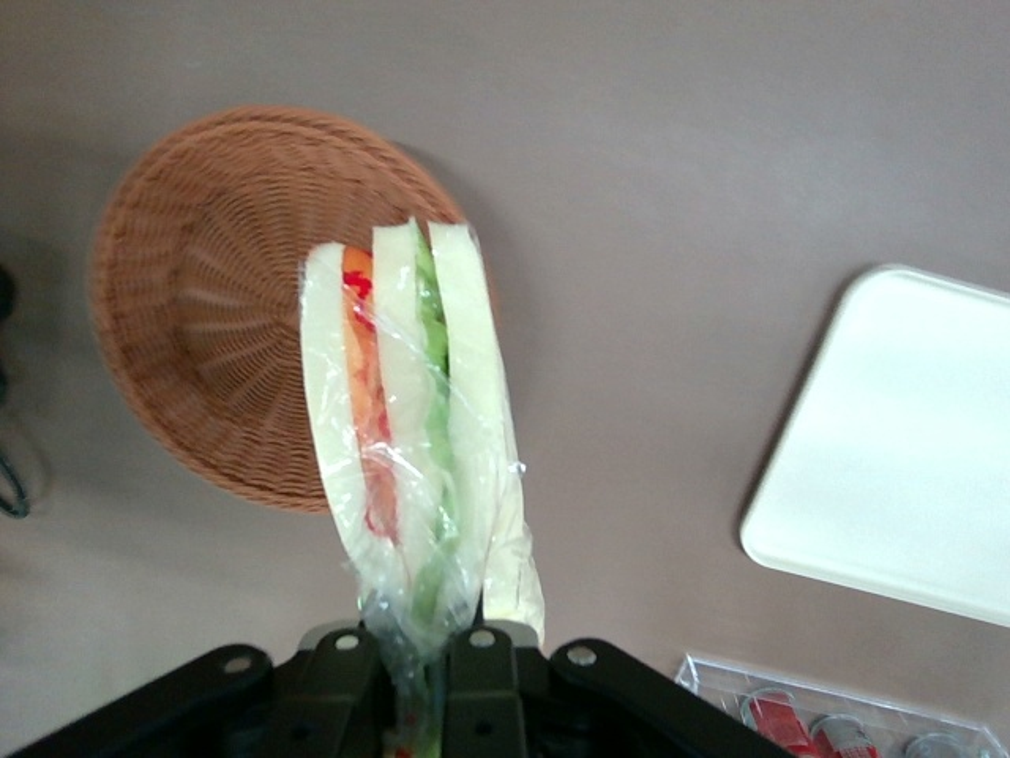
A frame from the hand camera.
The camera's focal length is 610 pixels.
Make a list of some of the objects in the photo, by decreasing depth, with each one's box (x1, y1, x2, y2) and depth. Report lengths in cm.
red-labelled bottle: [740, 687, 821, 758]; 57.0 cm
black cable: [0, 452, 30, 520]; 55.4 cm
white plastic tray: [742, 267, 1010, 625]; 50.2 cm
brown wicker basket: [92, 107, 462, 512]; 45.9 cm

